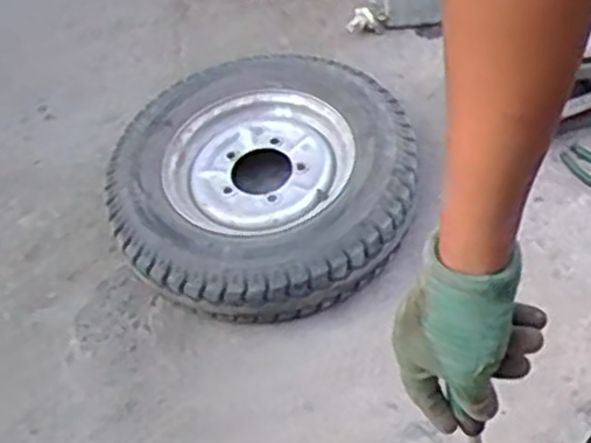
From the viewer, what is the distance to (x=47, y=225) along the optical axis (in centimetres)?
150.1

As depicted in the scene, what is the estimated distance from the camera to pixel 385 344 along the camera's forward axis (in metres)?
1.277

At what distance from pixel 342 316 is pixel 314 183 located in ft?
0.791

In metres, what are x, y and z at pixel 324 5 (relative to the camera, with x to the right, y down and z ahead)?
(0.066, -0.490, 1.881)

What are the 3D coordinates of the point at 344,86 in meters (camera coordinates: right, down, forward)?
(0.089, -0.244, 1.502)

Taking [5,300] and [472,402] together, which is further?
[5,300]

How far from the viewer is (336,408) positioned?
1.235 metres

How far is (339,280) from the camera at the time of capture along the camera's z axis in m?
1.292

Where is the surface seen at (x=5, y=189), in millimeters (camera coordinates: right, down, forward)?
(-533, -59, 1542)

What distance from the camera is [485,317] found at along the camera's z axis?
0.489 m

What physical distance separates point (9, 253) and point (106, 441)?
1.350 feet

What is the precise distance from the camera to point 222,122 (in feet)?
4.994

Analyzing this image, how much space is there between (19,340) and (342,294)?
522 mm

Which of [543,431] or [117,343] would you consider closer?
[543,431]

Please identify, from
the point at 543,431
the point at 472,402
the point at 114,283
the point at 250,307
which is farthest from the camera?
the point at 114,283

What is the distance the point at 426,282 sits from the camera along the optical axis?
0.510 metres

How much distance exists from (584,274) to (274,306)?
1.663ft

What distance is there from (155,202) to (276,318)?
27.5cm

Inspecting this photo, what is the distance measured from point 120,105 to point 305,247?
2.177 ft

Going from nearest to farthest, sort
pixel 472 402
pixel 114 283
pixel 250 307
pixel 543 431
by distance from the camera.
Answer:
pixel 472 402 < pixel 543 431 < pixel 250 307 < pixel 114 283

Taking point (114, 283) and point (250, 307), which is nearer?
point (250, 307)

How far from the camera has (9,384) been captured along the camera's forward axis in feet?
4.189

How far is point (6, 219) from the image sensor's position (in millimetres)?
1513
